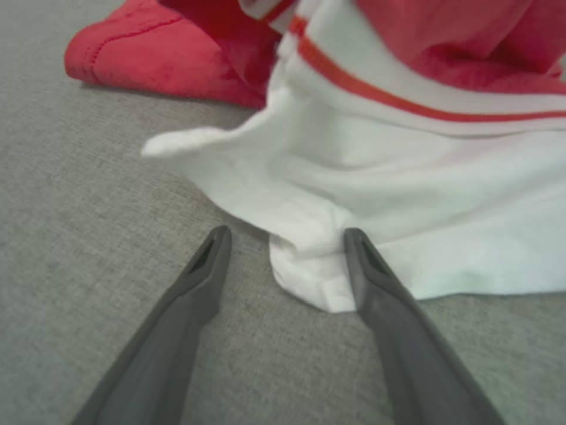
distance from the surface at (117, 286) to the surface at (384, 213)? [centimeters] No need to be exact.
Around 9 cm, point to point.
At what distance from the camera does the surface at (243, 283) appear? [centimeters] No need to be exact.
9 cm from the camera.
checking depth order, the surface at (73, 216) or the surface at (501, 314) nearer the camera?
The surface at (501, 314) is nearer the lens.
